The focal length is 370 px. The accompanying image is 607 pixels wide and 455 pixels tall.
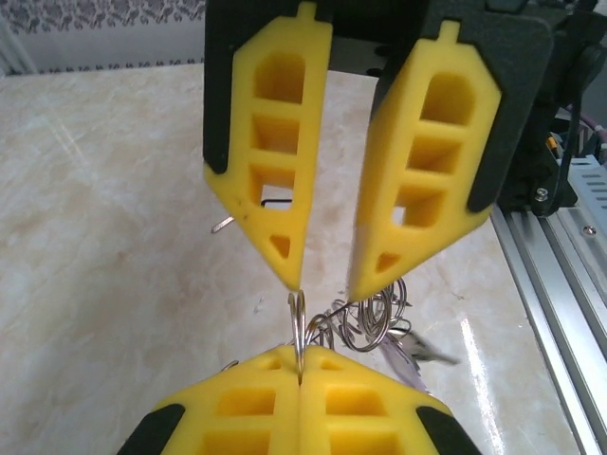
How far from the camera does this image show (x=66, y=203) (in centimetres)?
41.9

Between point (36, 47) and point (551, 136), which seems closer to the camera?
point (551, 136)

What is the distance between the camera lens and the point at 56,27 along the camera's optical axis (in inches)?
25.51

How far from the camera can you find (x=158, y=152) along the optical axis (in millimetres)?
465

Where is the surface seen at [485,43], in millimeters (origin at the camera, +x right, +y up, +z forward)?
(37, 37, 74)

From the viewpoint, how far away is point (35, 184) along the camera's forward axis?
17.52 inches

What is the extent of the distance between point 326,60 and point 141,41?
0.714m

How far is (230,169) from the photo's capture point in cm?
8.4

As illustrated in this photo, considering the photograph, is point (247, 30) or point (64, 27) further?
point (64, 27)

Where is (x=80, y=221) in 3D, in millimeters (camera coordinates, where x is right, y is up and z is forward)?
(-234, 10, 400)

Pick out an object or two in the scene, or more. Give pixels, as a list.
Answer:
- keyring [300,327]

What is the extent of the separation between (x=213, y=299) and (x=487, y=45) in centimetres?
29.1

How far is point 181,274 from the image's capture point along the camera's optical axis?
13.56 inches

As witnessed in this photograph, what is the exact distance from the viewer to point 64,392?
28.4 cm

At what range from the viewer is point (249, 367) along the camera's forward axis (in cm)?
7.9

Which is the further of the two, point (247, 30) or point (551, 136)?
point (551, 136)

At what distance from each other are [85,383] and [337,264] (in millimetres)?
224

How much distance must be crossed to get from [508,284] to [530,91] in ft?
0.909
